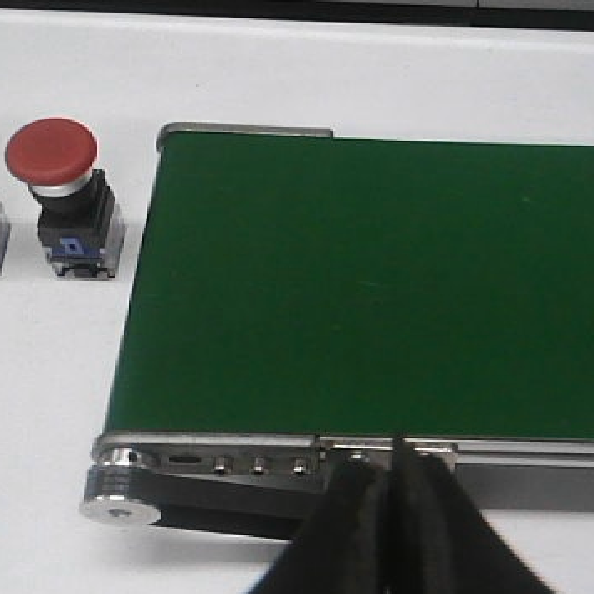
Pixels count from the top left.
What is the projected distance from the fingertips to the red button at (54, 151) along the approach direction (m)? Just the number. 0.269
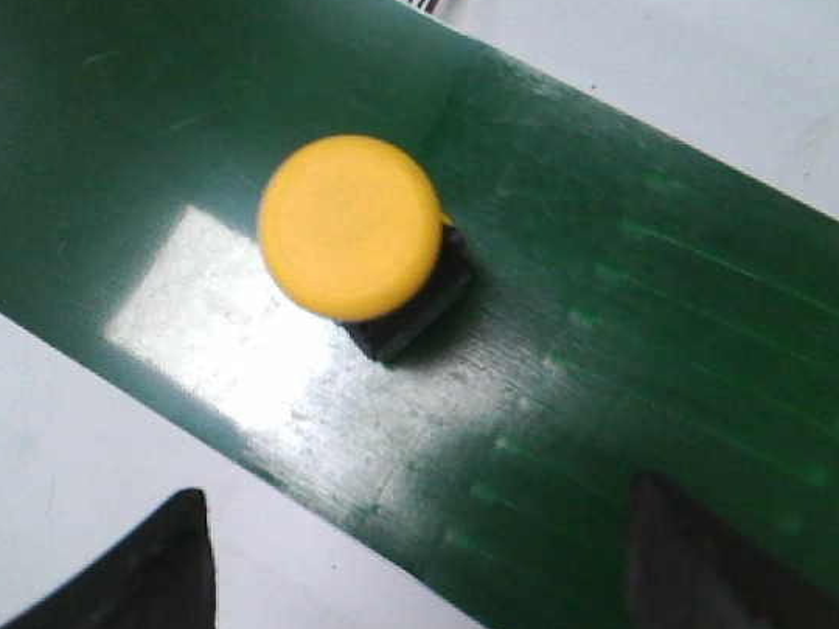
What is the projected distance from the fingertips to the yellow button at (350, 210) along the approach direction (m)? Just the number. 0.050
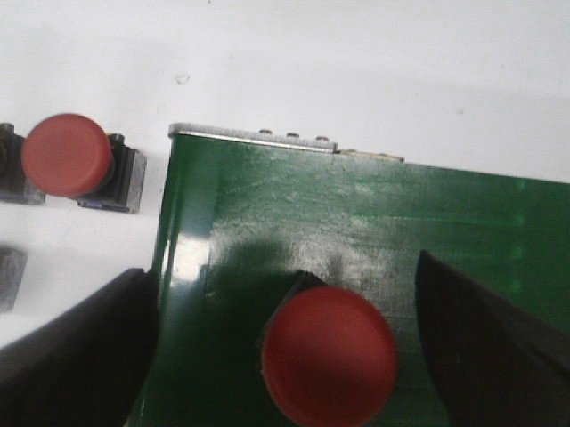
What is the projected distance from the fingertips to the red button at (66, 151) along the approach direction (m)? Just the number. 0.098
